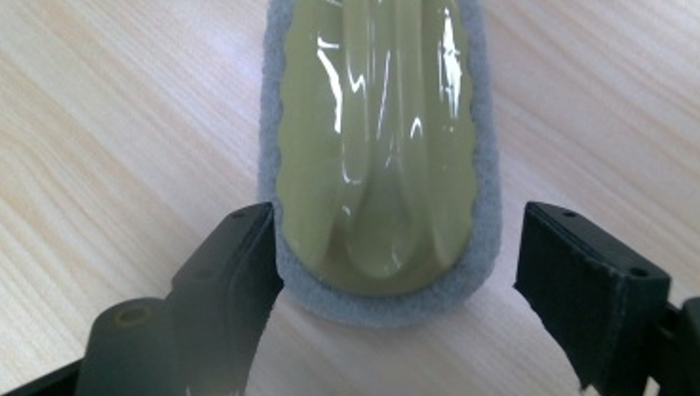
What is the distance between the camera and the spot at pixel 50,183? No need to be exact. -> The z-distance from the camera to the spot at pixel 50,183 is 16 centimetres.
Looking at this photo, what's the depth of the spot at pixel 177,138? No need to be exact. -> The camera sees the spot at pixel 177,138 at a depth of 16 centimetres.
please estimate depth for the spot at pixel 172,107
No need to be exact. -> The spot at pixel 172,107 lies at roughly 17 centimetres from the camera.
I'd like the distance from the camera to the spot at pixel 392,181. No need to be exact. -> The camera is separated from the spot at pixel 392,181 by 11 centimetres.
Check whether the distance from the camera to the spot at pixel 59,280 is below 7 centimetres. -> No
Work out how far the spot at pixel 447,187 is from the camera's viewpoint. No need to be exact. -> The depth of the spot at pixel 447,187 is 12 centimetres.
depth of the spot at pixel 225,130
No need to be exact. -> From the lens, the spot at pixel 225,130 is about 16 centimetres away.
